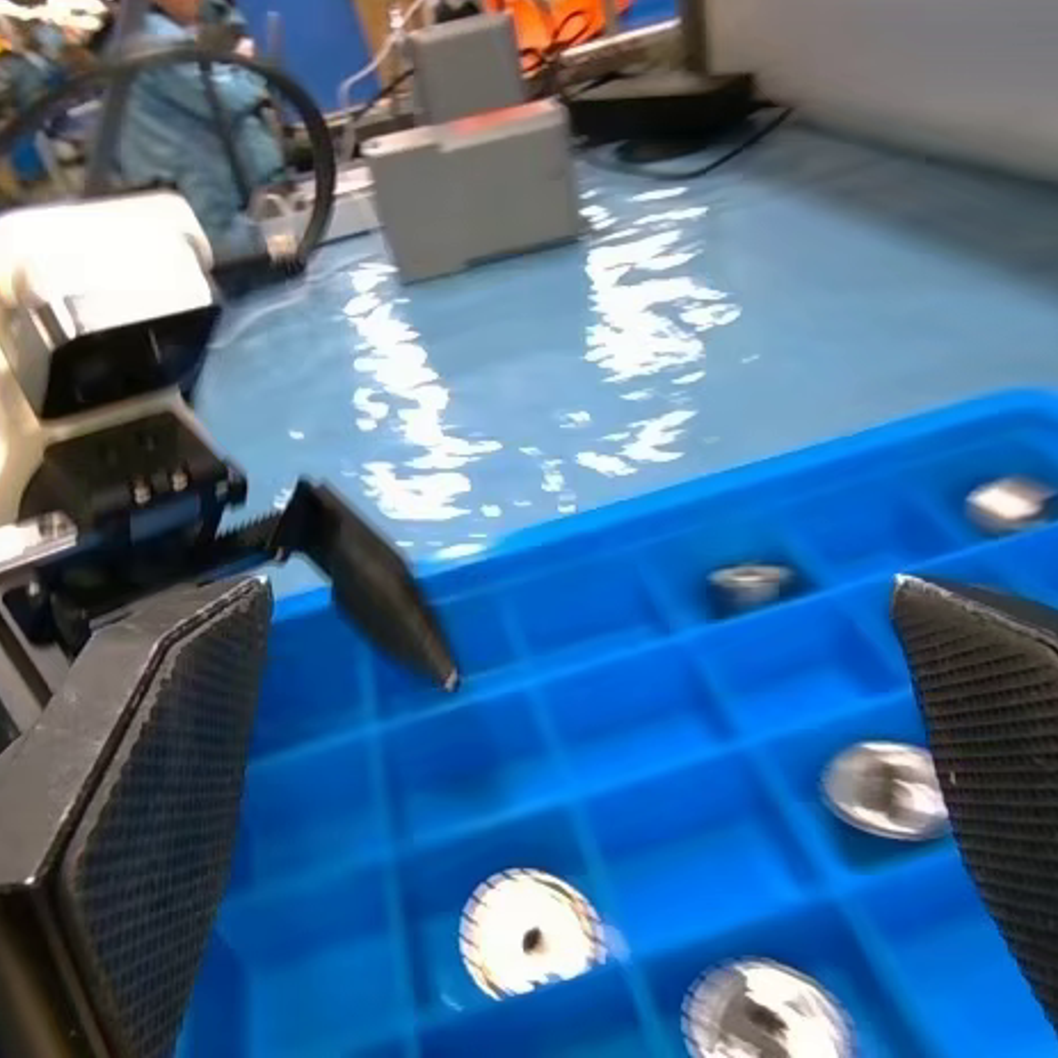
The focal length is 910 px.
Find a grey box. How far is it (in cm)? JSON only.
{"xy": [465, 62], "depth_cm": 86.9}
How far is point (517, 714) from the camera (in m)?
0.290
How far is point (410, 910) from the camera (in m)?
0.254
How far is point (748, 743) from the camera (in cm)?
25.5
